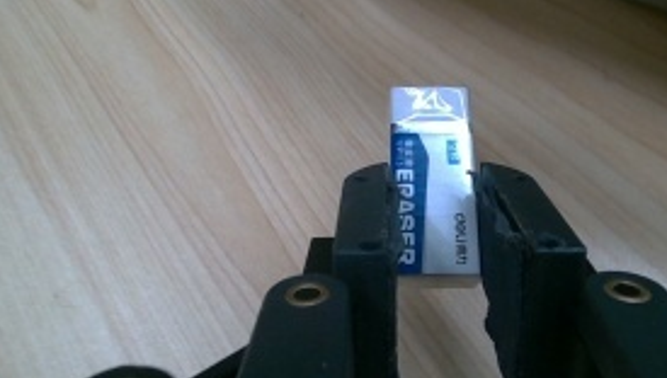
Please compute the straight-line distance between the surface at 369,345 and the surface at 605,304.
Around 1.3 inches, point to point.
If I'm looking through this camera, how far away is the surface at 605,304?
2.5 inches from the camera.
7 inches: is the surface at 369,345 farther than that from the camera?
Nope.
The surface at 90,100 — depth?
Roughly 6.6 inches from the viewpoint.
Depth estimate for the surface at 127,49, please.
Looks like 6.9 inches.
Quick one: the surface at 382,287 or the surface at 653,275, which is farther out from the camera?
The surface at 653,275 is deeper.
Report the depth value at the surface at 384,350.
3.0 inches, roughly.
